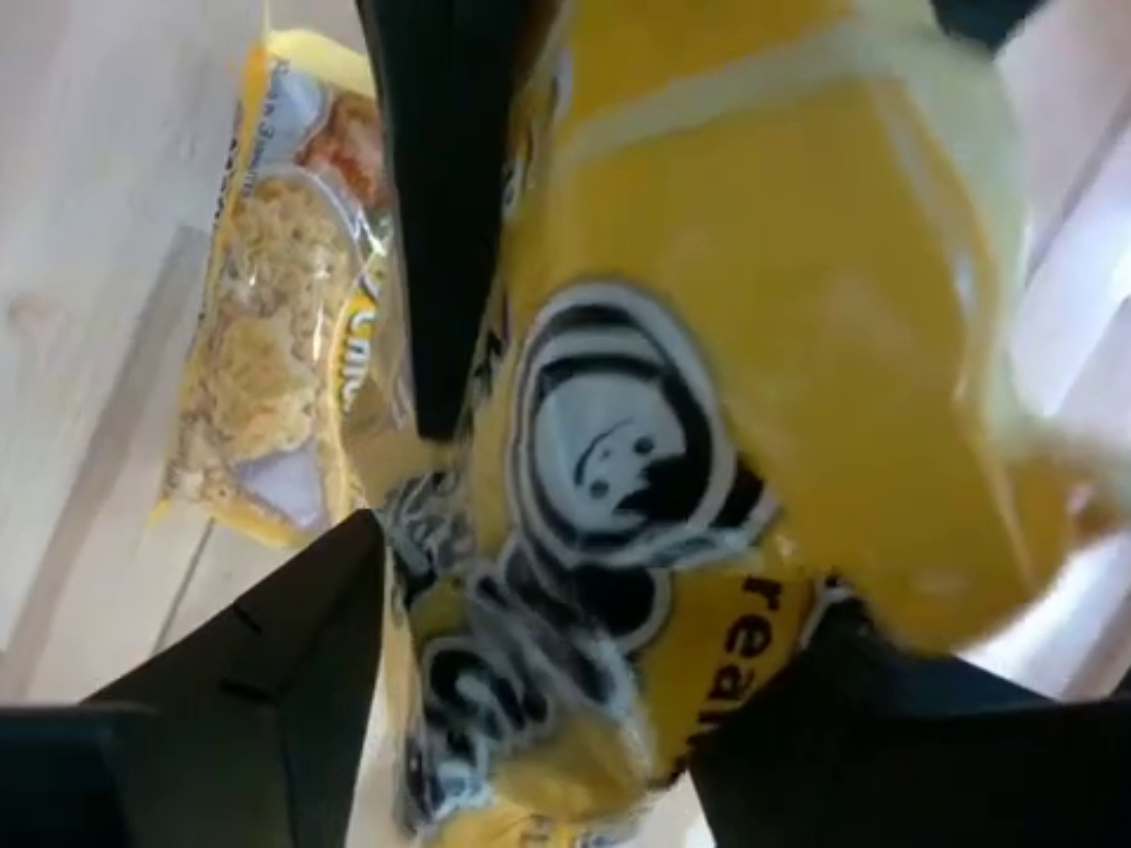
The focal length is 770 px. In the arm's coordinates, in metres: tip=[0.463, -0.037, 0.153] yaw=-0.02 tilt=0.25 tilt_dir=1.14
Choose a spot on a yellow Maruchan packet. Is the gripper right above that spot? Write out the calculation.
Yellow Maruchan packet: at (750, 427)
Where the gripper would land: (527, 555)
Gap right in the picture ≈ 0.013 m
Gap up in the picture ≈ 0.023 m
Picture right, in the arm's axes = (cos(yaw), sin(yaw)) = (cos(-0.02), sin(-0.02)) = (1.000, -0.020)
Picture up, in the arm's axes = (-sin(yaw), cos(yaw)) = (0.020, 1.000)
Move = gap right × picture right + gap up × picture up = 0.013 × (1.000, -0.020) + 0.023 × (0.020, 1.000) = (0.013, 0.023) m
Target = tip + move = (0.463, -0.037) + (0.013, 0.023) = (0.476, -0.014) m
Distance to move = √(0.013² + 0.023²) = 0.026 m
Lined up (within 0.02 m)? 0.026 ≥ 0.02, so no
